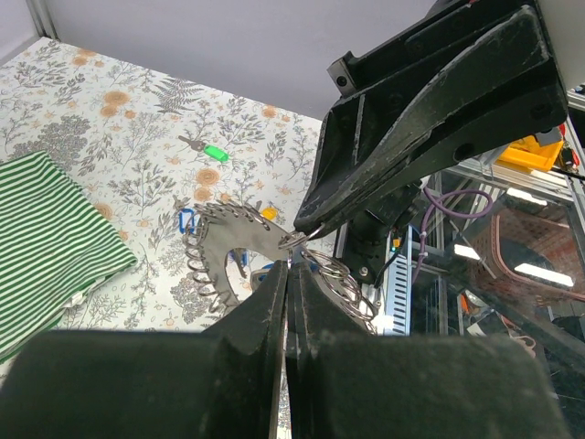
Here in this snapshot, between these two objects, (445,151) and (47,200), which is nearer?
(445,151)

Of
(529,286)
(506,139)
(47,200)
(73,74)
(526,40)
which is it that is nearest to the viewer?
(526,40)

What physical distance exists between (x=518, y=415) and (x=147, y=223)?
1.876ft

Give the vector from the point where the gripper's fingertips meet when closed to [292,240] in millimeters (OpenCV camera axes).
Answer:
(3, -11, 10)

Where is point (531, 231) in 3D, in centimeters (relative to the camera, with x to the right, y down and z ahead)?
(48.0, 1.6, 71.2)

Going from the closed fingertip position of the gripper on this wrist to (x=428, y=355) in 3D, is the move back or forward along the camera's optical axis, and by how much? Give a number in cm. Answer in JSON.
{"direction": "back", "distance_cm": 11.7}

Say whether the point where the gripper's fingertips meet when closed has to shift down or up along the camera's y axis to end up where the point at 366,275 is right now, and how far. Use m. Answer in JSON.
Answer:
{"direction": "down", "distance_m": 0.062}

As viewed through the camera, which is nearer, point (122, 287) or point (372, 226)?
point (122, 287)

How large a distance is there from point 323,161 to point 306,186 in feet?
1.562

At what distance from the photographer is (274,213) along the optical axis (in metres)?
0.605

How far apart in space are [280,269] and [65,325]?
1.426 ft

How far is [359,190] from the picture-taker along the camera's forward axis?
0.511 ft

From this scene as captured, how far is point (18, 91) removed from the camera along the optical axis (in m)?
0.650

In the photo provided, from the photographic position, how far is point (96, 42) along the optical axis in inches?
31.13

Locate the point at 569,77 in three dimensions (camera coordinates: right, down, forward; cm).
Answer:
(11.1, -5.9, 14.2)

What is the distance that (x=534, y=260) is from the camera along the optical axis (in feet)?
2.190

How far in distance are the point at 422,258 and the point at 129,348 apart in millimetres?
628

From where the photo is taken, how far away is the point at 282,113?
0.762 m

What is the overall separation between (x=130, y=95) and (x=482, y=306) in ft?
2.485

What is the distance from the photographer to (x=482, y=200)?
739 millimetres

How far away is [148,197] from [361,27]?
0.492 m

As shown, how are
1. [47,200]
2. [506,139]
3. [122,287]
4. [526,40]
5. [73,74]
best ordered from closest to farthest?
[526,40] → [506,139] → [122,287] → [47,200] → [73,74]

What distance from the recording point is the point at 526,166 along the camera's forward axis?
80.3cm

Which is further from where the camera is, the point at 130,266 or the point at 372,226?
the point at 372,226

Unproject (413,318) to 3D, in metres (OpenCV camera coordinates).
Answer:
(0.182, 0.145, 0.543)

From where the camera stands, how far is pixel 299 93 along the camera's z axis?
78.9 centimetres

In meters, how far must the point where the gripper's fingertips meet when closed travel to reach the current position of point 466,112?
0.104
